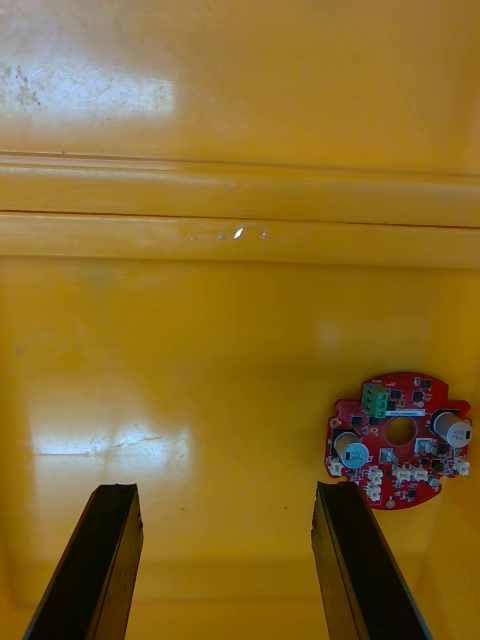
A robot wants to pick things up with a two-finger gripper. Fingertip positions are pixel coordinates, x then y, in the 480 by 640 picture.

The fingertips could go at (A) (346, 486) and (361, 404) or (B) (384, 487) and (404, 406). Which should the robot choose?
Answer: A

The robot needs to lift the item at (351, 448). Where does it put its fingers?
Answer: [[320, 461], [378, 430]]

